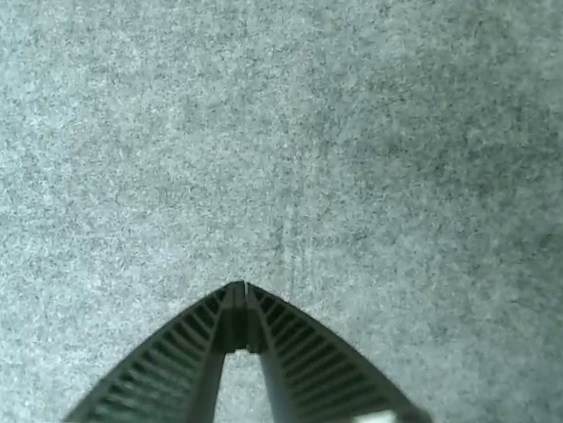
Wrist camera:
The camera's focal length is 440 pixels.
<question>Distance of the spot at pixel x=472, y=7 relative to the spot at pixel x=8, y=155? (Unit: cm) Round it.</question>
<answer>26 cm.</answer>
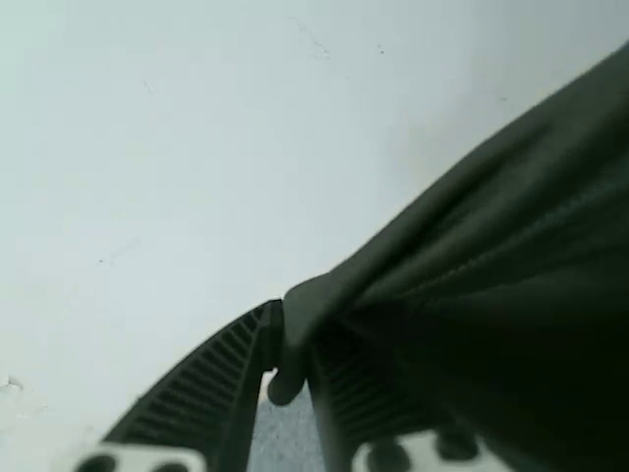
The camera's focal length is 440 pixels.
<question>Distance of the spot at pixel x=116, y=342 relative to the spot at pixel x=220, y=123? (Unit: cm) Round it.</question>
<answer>20 cm.</answer>
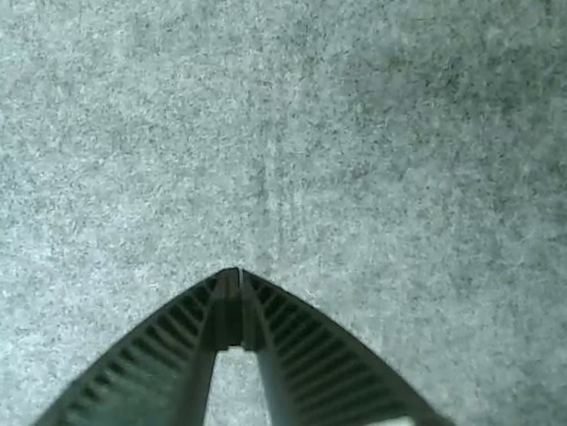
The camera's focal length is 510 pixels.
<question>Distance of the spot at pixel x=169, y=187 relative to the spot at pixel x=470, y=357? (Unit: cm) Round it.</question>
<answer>15 cm.</answer>
